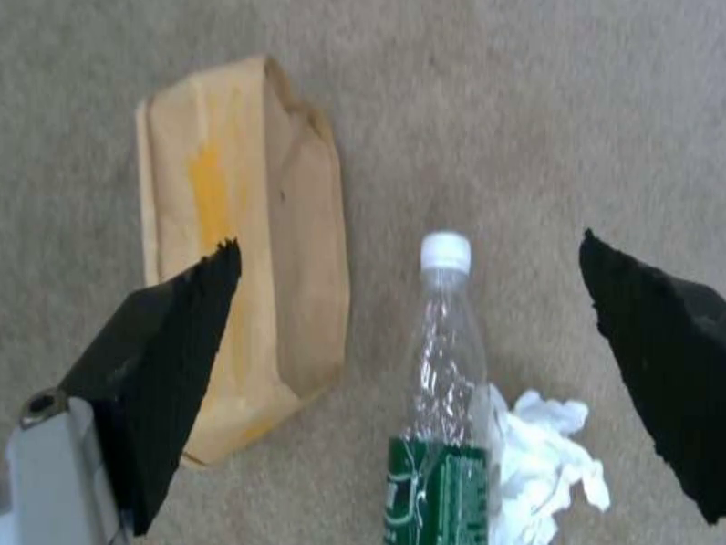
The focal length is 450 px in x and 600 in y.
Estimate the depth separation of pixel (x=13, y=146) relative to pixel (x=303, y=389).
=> 6.8 cm
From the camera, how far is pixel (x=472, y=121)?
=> 33.1 cm
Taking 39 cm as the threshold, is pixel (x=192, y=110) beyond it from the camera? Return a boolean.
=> false
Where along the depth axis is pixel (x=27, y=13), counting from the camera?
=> 31.5 cm
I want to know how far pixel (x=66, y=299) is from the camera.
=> 28.9 cm
